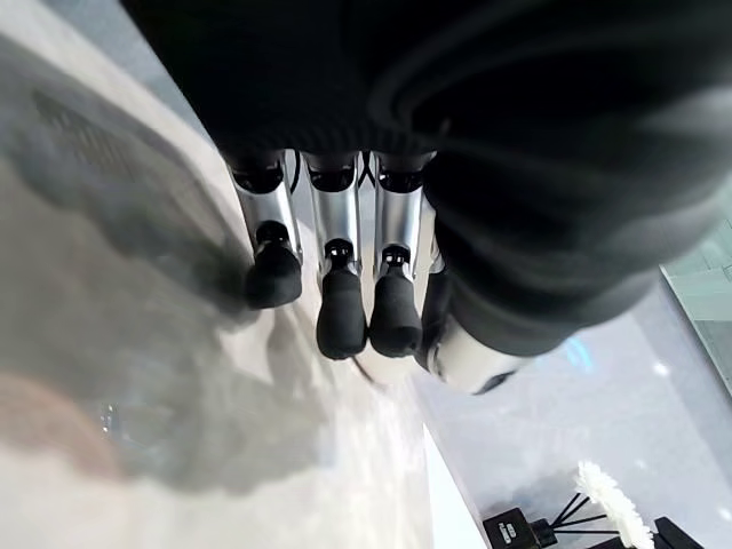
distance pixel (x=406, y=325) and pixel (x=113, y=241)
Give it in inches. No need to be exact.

3 inches

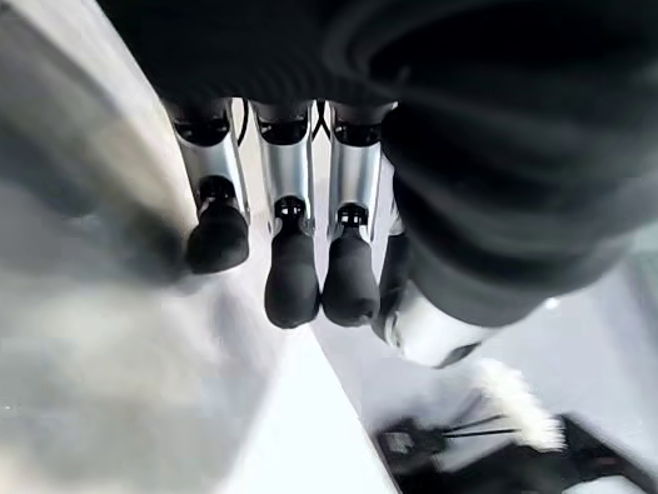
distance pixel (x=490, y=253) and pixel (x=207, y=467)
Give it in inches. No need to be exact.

4 inches

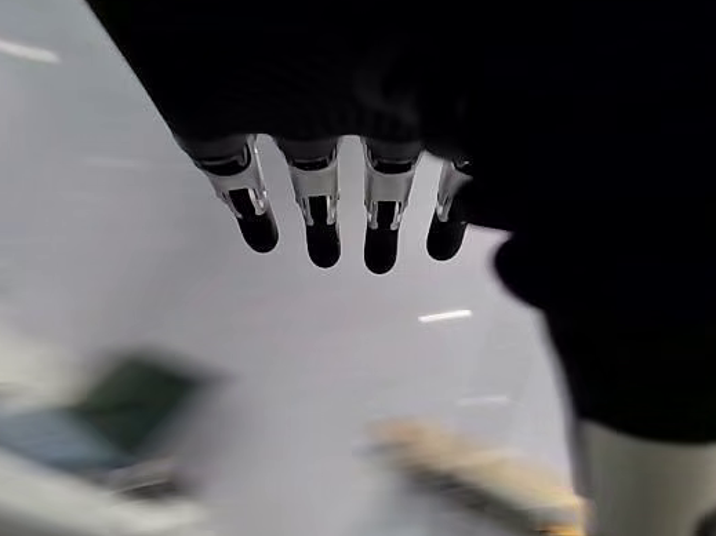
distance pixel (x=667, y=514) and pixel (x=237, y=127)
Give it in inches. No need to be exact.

5 inches

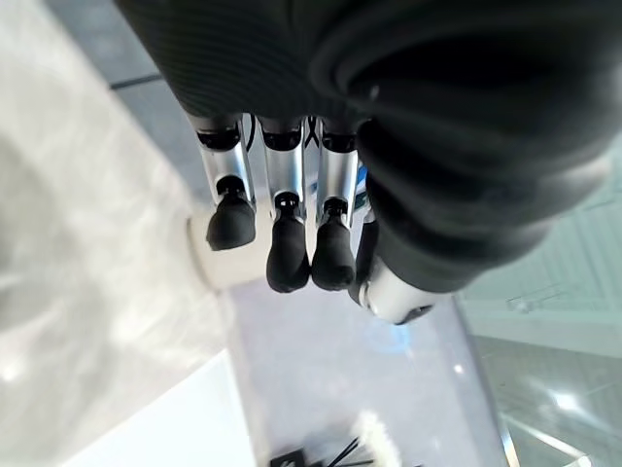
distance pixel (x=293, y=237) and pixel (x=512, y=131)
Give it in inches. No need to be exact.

4 inches

